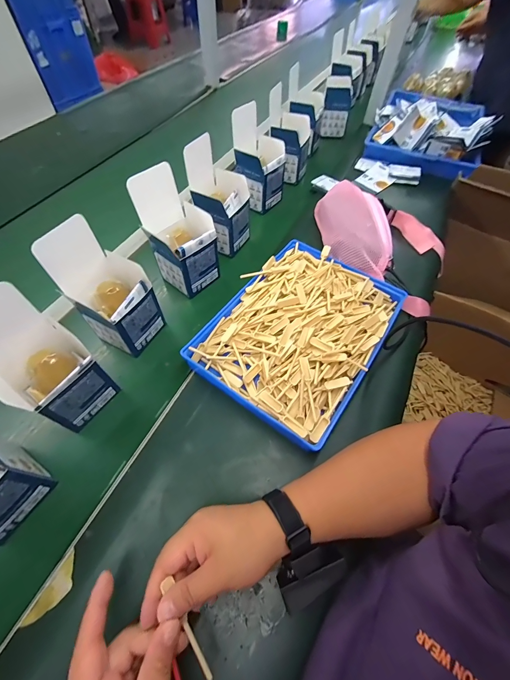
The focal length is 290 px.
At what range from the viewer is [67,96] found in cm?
186.3

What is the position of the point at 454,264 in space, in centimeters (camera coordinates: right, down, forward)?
(70.7, -26.9, 103.2)

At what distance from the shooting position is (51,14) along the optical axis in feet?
5.445

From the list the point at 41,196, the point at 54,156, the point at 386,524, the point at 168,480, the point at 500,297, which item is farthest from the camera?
the point at 500,297

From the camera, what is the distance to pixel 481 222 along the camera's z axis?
0.831m

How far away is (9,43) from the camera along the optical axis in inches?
61.29

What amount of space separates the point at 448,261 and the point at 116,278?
109.7cm

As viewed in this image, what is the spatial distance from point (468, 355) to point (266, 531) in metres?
1.009

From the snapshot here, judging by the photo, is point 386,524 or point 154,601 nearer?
point 154,601

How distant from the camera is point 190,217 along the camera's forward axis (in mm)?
520

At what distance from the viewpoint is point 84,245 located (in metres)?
0.396

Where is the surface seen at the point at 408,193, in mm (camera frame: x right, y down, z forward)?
(397, -379, 750)

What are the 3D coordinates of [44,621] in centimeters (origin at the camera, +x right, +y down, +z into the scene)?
(-21.4, 28.7, 29.6)

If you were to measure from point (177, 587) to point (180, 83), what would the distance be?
1.427 meters

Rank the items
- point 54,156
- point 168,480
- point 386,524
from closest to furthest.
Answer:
point 386,524 < point 168,480 < point 54,156

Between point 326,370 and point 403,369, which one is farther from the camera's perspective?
point 403,369

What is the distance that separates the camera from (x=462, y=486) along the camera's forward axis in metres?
0.261

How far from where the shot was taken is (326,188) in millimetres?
701

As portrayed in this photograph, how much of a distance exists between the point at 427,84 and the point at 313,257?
3.517 feet

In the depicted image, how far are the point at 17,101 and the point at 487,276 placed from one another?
100.87 inches

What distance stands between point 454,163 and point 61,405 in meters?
0.971

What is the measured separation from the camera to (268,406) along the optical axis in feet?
1.282

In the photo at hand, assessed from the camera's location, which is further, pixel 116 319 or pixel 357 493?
pixel 116 319
